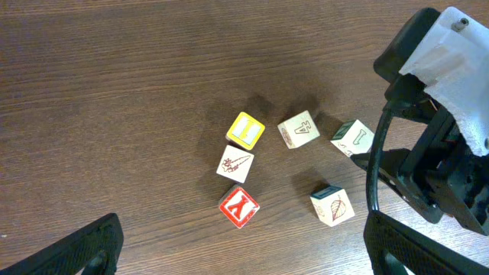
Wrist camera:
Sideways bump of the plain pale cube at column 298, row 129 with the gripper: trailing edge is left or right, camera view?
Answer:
left
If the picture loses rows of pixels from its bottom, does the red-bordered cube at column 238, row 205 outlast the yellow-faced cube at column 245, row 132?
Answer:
no
